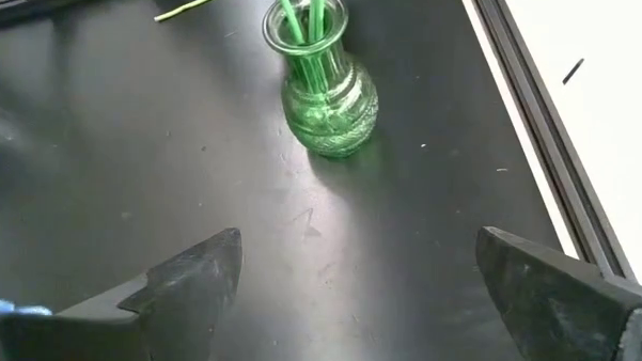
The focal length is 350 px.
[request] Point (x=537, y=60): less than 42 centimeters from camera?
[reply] yes
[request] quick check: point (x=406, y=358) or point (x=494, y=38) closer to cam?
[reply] point (x=406, y=358)
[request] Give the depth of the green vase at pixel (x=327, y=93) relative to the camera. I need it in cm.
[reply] approx. 24.0 centimeters
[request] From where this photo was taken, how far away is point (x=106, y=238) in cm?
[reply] approx. 32.6 centimeters
